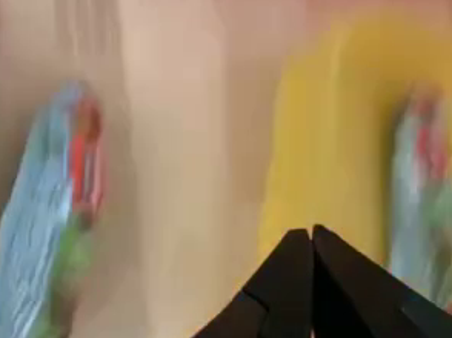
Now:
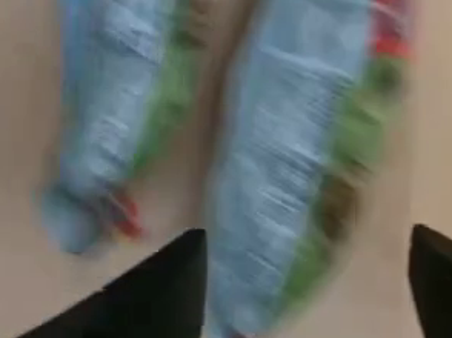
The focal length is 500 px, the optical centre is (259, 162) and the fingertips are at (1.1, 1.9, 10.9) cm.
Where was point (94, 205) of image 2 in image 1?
out of view
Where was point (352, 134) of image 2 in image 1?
[66, 259]
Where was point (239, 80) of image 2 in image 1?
[1, 224]
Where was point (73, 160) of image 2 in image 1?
out of view
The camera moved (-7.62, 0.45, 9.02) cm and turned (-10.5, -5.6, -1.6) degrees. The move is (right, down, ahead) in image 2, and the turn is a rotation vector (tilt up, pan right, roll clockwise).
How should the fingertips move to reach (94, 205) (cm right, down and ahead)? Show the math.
Match in image 1: out of view, so can't triangulate
Estimated depth ≈ 9.8 cm
Right of the camera = (x - centre x) · depth / focal length = (94 - 259) · 9.8 / 500 = -3.2 cm
Down from the camera = (y - centre y) · depth / focal length = (205 - 162) · 9.8 / 500 = 0.8 cm
From the fingertips = (right, down, depth) - fingertips = (-3.2, 0.8, 9.8) - (1.1, 1.9, 10.9) = (-4.3, -1.1, -1.1) cm
If I closed now, would that point be between the fingertips? maybe
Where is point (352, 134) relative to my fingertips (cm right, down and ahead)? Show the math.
Match in image 1: (66, 259)
Lens distortion: small
Corrected for the turn = (66, 259) rotated by (10.5, 5.6, 1.6) degrees = (122, 160)
Shift in x = 122 - 352 = -230 px
Pixels from centre = 122 - 259 = -137 px
Depth = (focal length · move right - pixels from centre · move ahead) / shift = (500 · (-7.62) - (-137) · 9.02) / (-230) = (-3810 - (-1235.74)) / (-230) = -2574.26 / (-230) = 11.2 cm
Right of the camera = (x - centre x) · depth / focal length = (352 - 259) · 11.2 / 500 = 2.1 cm
Down from the camera = (y - centre y) · depth / focal length = (134 - 162) · 11.2 / 500 = -0.6 cm
From the fingertips = (right, down, depth) - fingertips = (2.1, -0.6, 11.2) - (1.1, 1.9, 10.9) = (1.0, -2.5, 0.3) cm
If I closed now, would that point be between the fingertips? no
